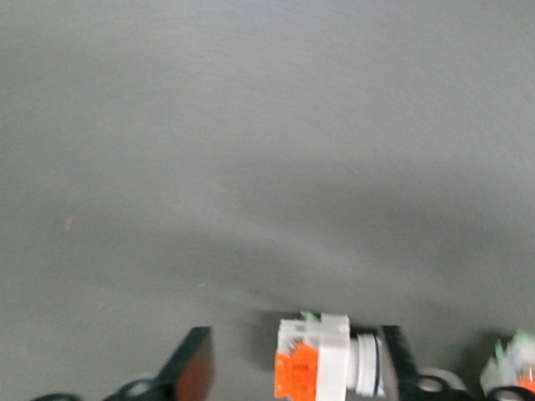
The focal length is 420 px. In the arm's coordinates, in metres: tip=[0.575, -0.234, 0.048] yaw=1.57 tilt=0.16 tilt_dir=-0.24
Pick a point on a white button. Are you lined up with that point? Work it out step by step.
White button: at (320, 364)
Where the gripper would land: (307, 298)
Error right in the picture ≈ 0.007 m
Error up in the picture ≈ -0.019 m
Picture right, in the arm's axes = (cos(yaw), sin(yaw)) = (cos(1.57), sin(1.57)) = (0.001, 1.000)
Picture up, in the arm's axes = (-sin(yaw), cos(yaw)) = (-1.000, 0.001)
Move = error right × picture right + error up × picture up = 0.007 × (0.001, 1.000) + (-0.019) × (-1.000, 0.001) = (0.019, 0.007) m
Goal = tip + move = (0.575, -0.234) + (0.019, 0.007) = (0.594, -0.227) m
Length of the move = √(0.019² + 0.007²) = 0.02025 m
Lined up (within 0.02 m)? 0.02025 ≥ 0.02, so no
